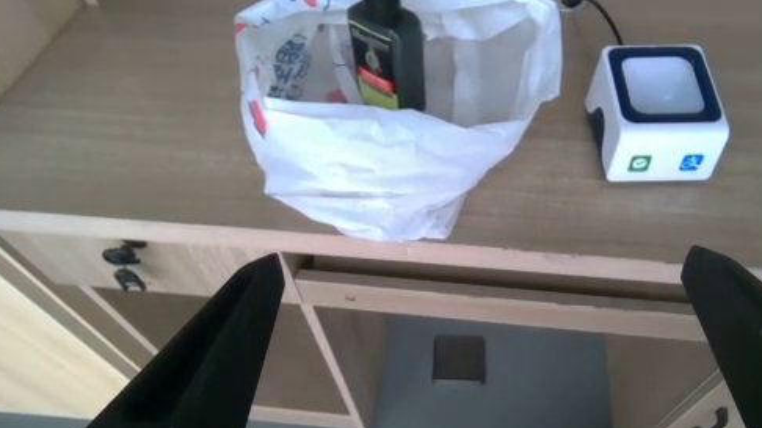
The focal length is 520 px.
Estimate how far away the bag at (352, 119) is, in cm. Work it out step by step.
Real size ≈ 22.9 cm
Edge pixels: (242, 119), (530, 119)
Size in the image = 530 − 242 = 288 px
Distance = focal length × real size ÷ size in the image = 520 × 22.9 ÷ 288 = 41.3 cm
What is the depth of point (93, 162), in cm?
47.5
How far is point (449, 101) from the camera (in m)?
0.505
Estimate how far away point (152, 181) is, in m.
0.461
